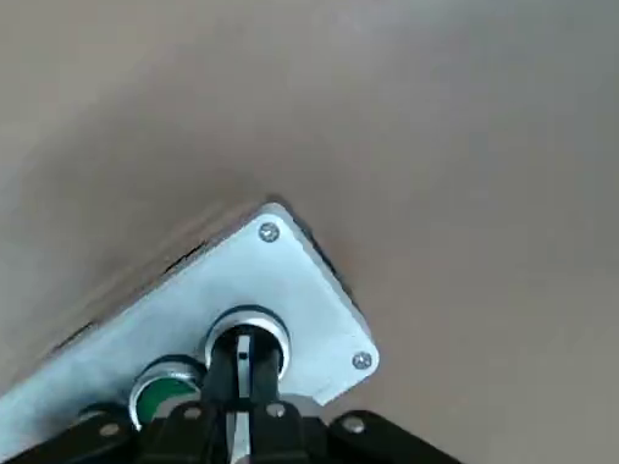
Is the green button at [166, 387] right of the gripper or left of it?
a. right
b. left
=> b.
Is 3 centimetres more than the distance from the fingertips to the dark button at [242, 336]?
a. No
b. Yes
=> b.
